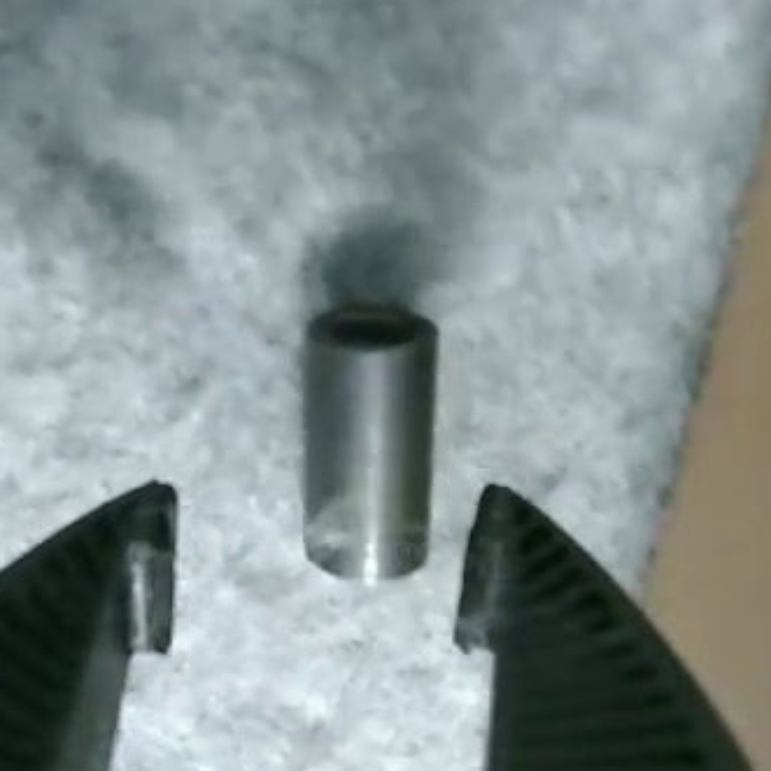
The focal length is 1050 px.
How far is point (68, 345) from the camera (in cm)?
14.7
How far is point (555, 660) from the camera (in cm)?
10.2
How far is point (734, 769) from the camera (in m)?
0.09
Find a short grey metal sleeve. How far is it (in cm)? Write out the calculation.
Location: (371, 355)
Edges: (364, 581), (372, 308)
Size in the image = √((372 - 364)² + (581 - 308)²) = 273 px
Actual size ≈ 3.8 cm
Depth = focal length × actual size / size in the image = 1050 × 3.8 / 273 = 14.6 cm
